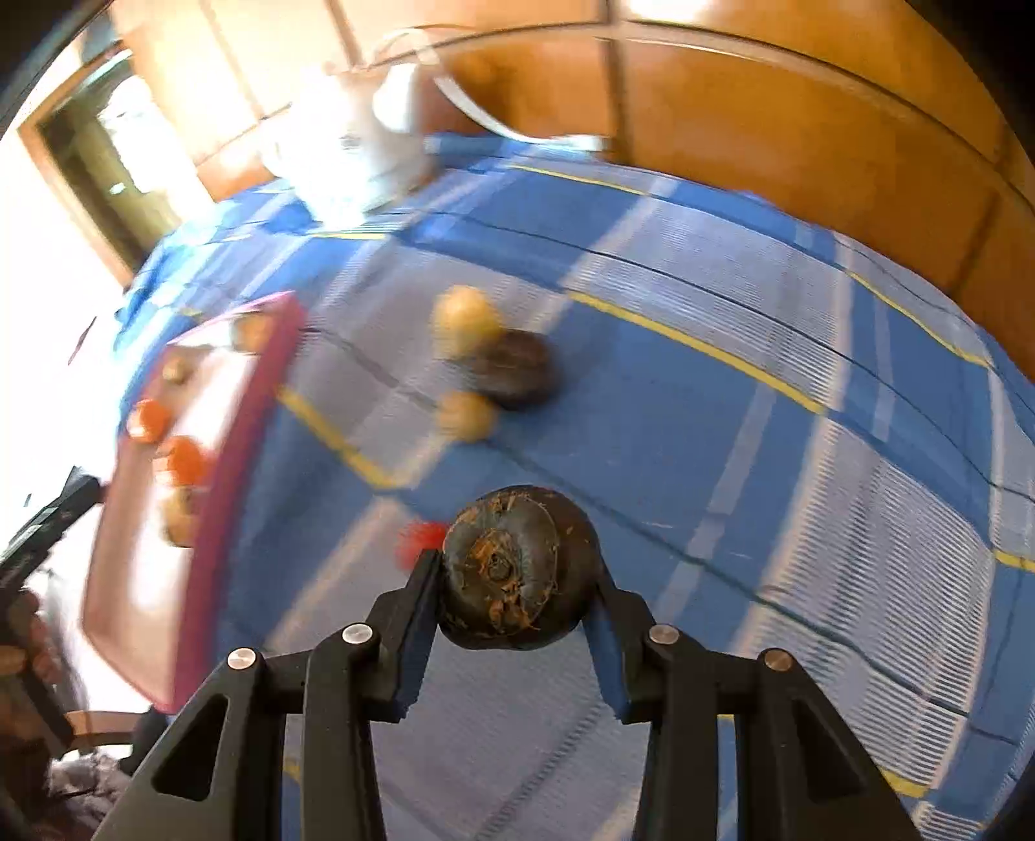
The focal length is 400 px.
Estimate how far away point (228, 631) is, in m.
0.161
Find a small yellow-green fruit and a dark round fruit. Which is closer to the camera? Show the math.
Small yellow-green fruit: pixel (465, 416), depth ≈ 18.6 cm
Dark round fruit: pixel (522, 550), depth ≈ 9.5 cm
Compare the depths: 9.5 < 18.6
Closer to the camera: dark round fruit
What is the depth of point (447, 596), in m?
0.097
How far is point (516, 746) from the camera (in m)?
0.128
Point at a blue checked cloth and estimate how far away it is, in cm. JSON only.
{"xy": [795, 451], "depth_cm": 16.2}
